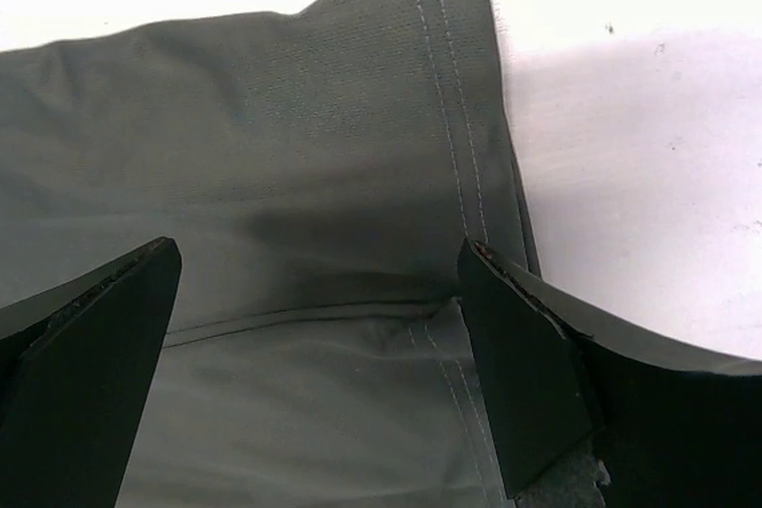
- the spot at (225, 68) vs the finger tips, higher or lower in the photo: higher
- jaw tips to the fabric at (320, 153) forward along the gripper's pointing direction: 5 cm
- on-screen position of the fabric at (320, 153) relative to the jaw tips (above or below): above
